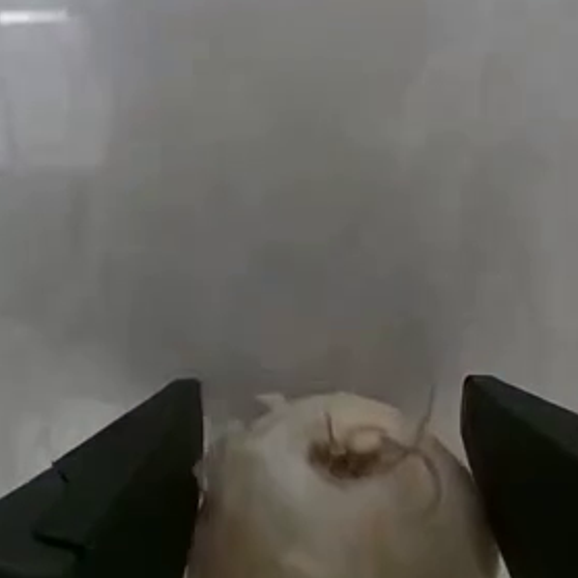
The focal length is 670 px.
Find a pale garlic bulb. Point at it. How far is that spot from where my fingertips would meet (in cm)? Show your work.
Where the fingertips would meet: pixel (328, 416), depth ≈ 11.0 cm
Pale garlic bulb: pixel (342, 523), depth ≈ 8.7 cm
Forward = object depth - fingertip depth = 8.7 - 11.0 = -2.3 cm
Right of the fingertips ≈ 0.0 cm
Down from the fingertips ≈ 1.0 cm
Straight-line distance = √(forward² + right² + down²) = √((-2.3)² + 0.0² + 1.0²) = 2.5 cm
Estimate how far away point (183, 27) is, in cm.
9.4
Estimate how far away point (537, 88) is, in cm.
10.3
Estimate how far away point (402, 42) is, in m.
0.099
